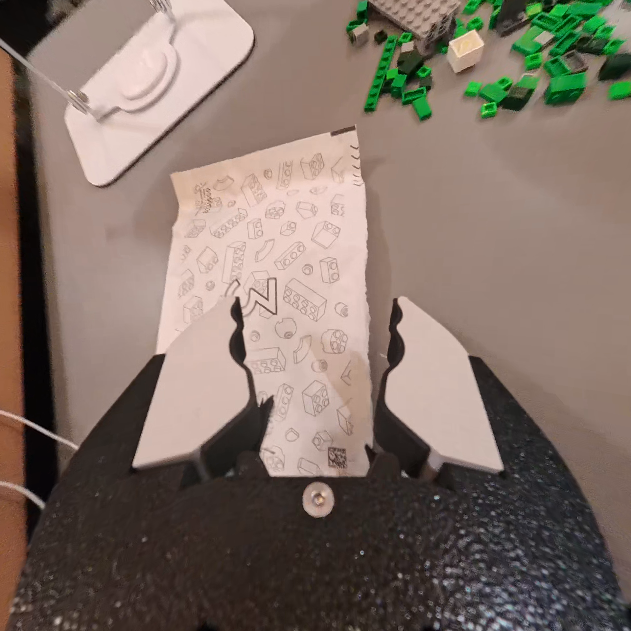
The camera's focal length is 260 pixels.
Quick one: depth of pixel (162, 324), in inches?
7.8 in

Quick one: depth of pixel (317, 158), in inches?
7.4 in

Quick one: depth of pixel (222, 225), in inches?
7.9 in

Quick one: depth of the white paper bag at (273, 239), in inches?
7.2 in

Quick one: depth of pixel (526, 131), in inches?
6.4 in

